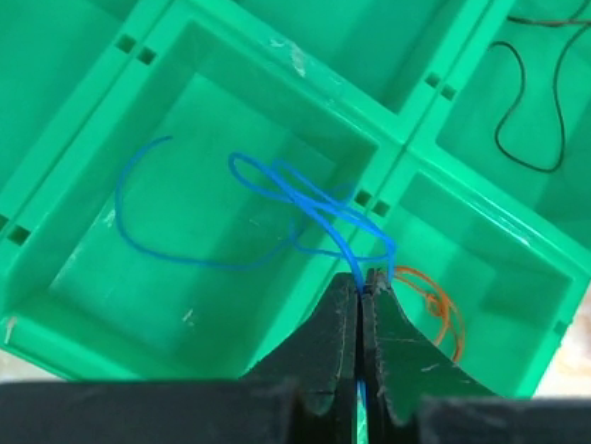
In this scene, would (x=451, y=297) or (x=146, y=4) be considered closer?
(x=146, y=4)

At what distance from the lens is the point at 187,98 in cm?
31.6

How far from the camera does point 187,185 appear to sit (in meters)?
0.316

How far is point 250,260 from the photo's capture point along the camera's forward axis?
0.320 m

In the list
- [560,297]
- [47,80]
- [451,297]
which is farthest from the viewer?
[451,297]

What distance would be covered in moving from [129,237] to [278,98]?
0.112 m

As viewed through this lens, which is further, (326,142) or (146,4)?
(326,142)

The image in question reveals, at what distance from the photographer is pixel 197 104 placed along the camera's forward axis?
317 mm

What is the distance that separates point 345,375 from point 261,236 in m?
0.243

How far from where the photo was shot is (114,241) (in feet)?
1.018

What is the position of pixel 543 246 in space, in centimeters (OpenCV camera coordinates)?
(12.2, 1.2, 26.1)

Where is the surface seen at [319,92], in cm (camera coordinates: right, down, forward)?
(1.1, -5.7, 24.5)

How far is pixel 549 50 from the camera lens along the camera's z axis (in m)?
0.348

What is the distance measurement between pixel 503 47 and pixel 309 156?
0.483 ft

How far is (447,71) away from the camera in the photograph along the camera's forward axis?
9.99 inches

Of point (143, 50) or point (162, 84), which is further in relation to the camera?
point (162, 84)

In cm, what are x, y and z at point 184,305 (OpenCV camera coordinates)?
(-6.0, 4.6, 31.4)

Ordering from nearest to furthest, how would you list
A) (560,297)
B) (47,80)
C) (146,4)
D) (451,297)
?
(146,4) → (560,297) → (47,80) → (451,297)

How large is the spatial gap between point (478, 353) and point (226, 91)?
0.680ft

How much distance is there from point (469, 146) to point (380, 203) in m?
0.115

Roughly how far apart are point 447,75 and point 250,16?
0.307ft

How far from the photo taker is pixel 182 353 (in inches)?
12.29

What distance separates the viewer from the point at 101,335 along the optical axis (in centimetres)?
29.1
